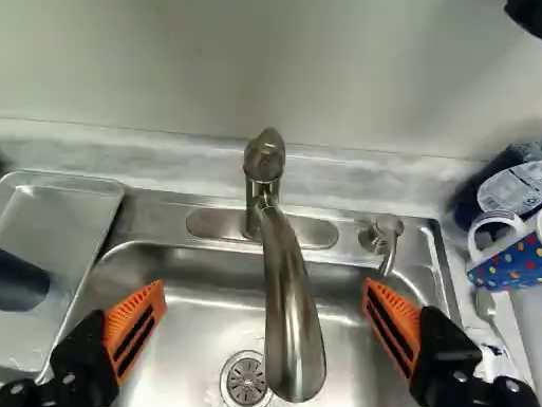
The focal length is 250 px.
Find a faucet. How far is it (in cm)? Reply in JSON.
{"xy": [293, 338], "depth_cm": 18.5}
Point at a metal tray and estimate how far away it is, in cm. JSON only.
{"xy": [49, 218], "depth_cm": 44.2}
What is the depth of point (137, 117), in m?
0.391
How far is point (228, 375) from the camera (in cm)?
52.6
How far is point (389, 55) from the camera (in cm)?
27.4
